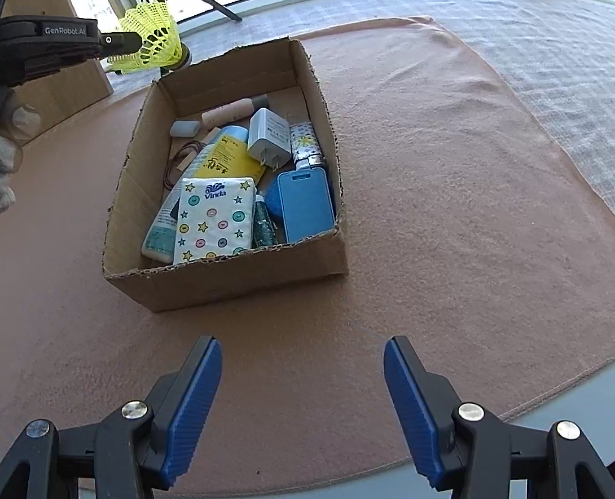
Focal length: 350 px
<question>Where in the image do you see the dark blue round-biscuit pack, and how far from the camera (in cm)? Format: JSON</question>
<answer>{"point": null, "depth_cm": null}</answer>
<question>does the camera sit more than 32 cm from the box at x=232, y=279
Format: JSON</question>
<answer>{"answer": false}</answer>
<question>From where this photo was taken, how far away is pixel x=220, y=93 (cm)? Format: JSON</question>
<answer>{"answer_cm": 36.2}</answer>
